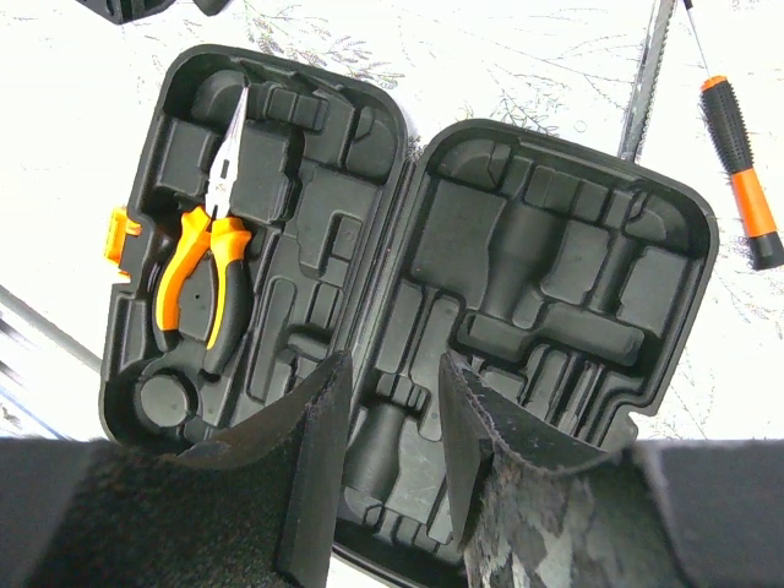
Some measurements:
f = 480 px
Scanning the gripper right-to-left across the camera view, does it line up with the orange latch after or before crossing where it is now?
after
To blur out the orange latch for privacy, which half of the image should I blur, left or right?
left
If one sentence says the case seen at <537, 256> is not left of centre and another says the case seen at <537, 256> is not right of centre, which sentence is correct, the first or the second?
the first
